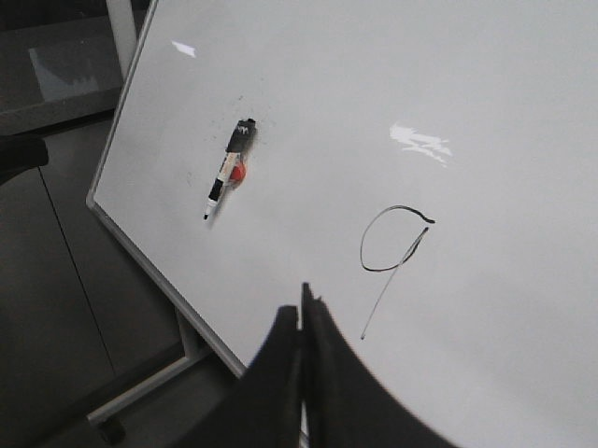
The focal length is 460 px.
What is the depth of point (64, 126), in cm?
85.8
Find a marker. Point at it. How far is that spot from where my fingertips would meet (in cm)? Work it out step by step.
Where the fingertips would meet: pixel (307, 339), depth ≈ 11.7 cm
Marker: pixel (244, 133), depth ≈ 56.9 cm
Ahead = object depth - fingertip depth = 56.9 - 11.7 = 45.2 cm
Right of the fingertips ≈ -6.7 cm
Down from the fingertips ≈ -13.1 cm
Distance = √(ahead² + right² + down²) = √(45.2² + (-6.7)² + (-13.1)²) = 47.5 cm
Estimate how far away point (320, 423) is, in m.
0.07
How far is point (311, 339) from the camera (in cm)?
9.3
